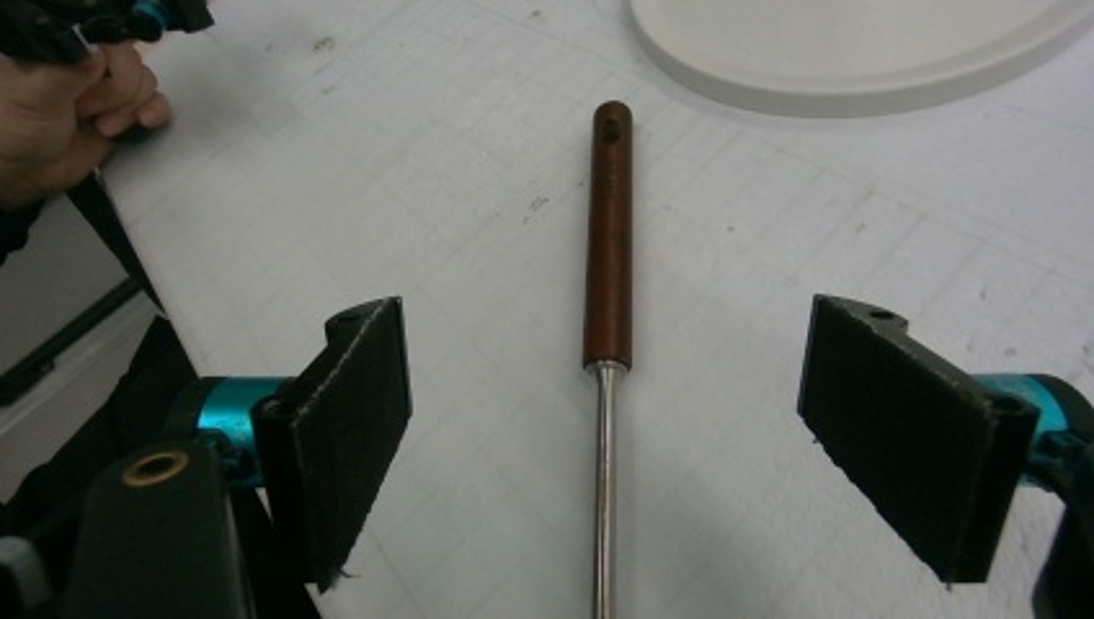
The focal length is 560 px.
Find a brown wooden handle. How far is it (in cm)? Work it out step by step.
Position in the image: (610, 189)
Edge pixels: (589, 234), (630, 234)
Apparent size = 630 - 589 = 41 px
Actual size ~ 1.6 cm
Depth = focal length * actual size / apparent size = 560 * 1.6 / 41 = 21.9 cm
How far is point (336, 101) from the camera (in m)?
0.34
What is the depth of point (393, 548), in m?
0.19
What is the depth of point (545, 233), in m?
0.24
